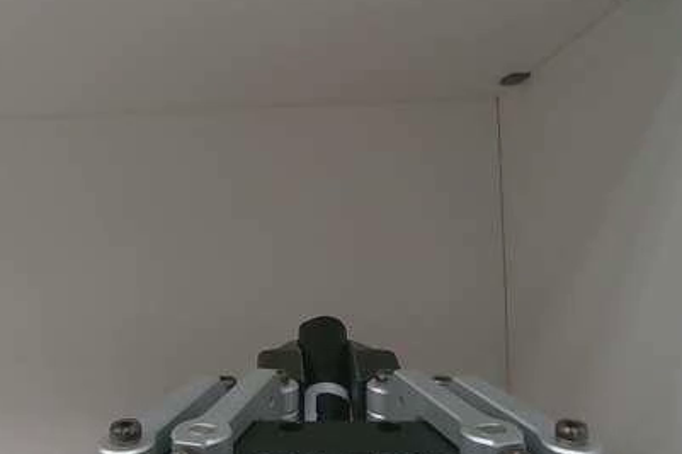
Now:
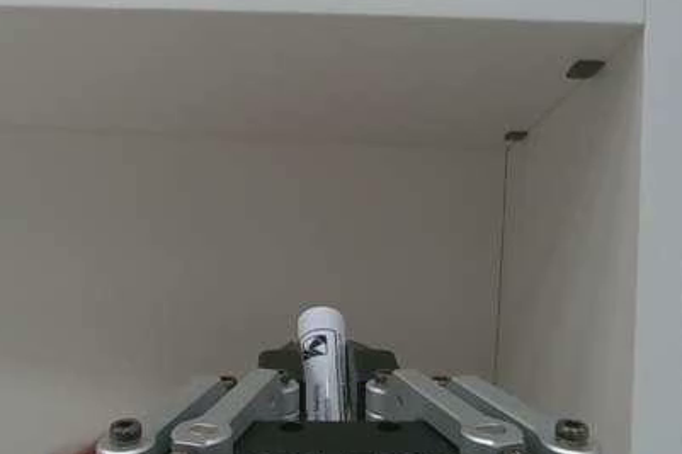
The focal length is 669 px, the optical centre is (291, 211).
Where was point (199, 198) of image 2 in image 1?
[135, 189]
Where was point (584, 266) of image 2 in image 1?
[664, 239]
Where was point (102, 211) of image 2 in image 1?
[15, 217]
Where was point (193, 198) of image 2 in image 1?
[126, 190]
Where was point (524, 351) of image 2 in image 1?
[557, 341]
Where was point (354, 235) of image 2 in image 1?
[328, 216]
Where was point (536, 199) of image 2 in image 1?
[558, 154]
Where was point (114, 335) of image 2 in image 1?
[47, 368]
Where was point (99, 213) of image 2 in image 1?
[11, 220]
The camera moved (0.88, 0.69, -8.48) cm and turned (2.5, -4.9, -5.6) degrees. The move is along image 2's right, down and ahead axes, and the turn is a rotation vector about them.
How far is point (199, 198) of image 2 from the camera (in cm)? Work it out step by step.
Same point in image 1: (135, 189)
Lens distortion: small
Without the rotation = (135, 189) rotated by (-2.5, 4.9, 5.6) degrees = (196, 206)
Parallax in y = 206 - 198 = 8 px, too small to triangulate
Depth ~ 48.8 cm
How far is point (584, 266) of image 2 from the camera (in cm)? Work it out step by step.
Same point in image 1: (664, 239)
Lens distortion: small
Without the rotation = (664, 239) rotated by (-2.5, 4.9, 5.6) degrees = (738, 312)
Parallax in x = 738 - 584 = 154 px
Pixels from centre = 738 - 291 = 447 px
Depth = (focal length * move right - pixels from centre * move ahead) / parallax = (669 * 0.88 - 447 * (-8.48)) / 154 = (588.72 - (-3790.56)) / 154 = 4379.28 / 154 = 28.4 cm
